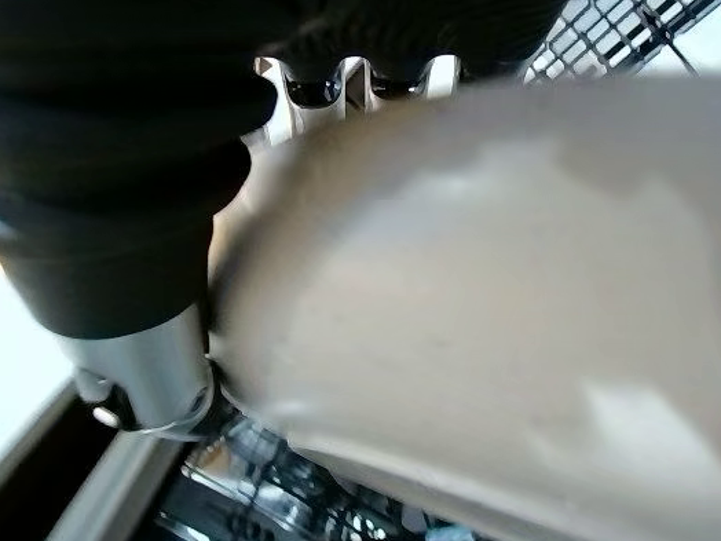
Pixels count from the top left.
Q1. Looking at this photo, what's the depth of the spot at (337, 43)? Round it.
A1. 9 cm.

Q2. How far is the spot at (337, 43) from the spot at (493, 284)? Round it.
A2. 5 cm.

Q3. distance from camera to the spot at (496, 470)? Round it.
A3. 7 cm.

